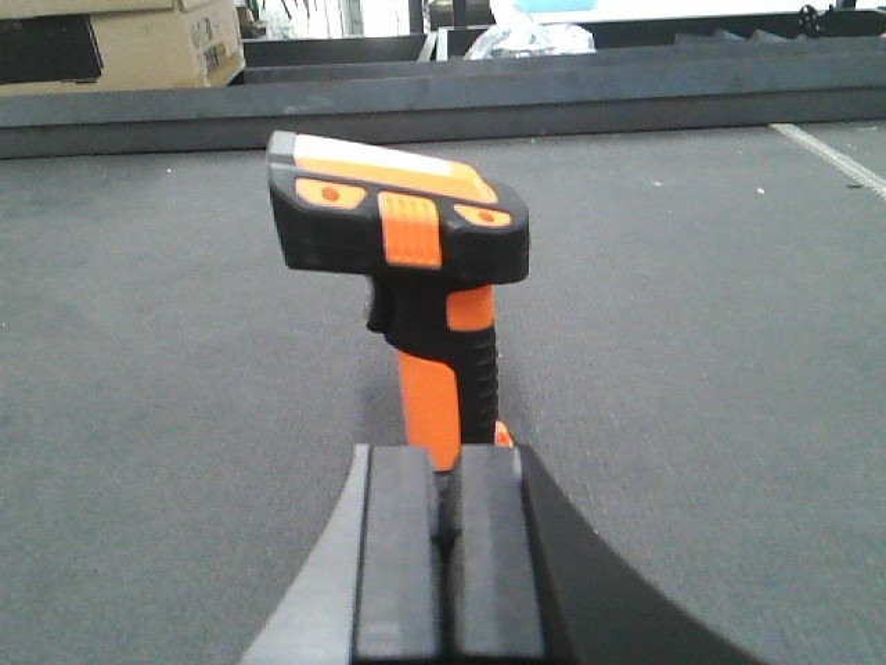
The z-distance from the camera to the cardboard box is 84.1 centimetres.
